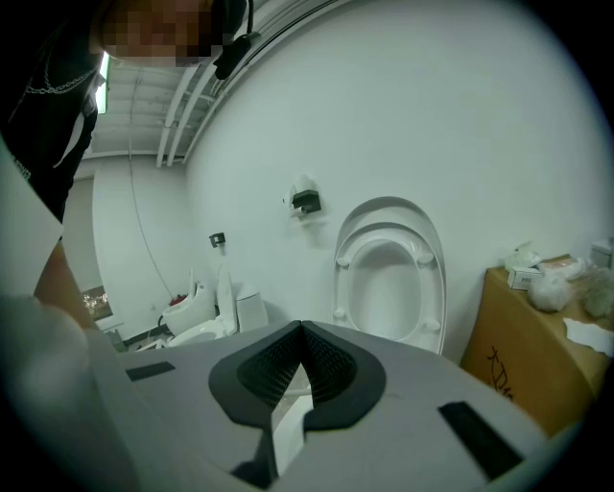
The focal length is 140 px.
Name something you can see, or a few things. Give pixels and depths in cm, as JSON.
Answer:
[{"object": "raised seat", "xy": [389, 279], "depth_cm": 44.2}]

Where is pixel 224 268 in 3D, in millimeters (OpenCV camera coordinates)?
(-515, 127, 872)

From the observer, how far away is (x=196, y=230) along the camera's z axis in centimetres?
188.1

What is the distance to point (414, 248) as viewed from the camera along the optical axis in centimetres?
33.7

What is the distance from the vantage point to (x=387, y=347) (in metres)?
0.060

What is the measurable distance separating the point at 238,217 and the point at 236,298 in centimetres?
70.5

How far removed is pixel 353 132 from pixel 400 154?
24.3cm

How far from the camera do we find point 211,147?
128.6 cm

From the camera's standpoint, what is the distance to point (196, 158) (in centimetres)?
157.1

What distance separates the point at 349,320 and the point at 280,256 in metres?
0.636

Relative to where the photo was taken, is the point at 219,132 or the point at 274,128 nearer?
the point at 274,128

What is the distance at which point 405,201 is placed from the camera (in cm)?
38.2

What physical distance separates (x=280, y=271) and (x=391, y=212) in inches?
31.08

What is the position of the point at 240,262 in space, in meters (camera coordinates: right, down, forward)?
(-0.602, 0.130, 1.302)

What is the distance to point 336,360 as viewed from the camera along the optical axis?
0.064 metres

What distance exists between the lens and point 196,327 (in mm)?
805

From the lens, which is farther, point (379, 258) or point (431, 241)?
point (379, 258)

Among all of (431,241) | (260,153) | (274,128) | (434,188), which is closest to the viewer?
(431,241)
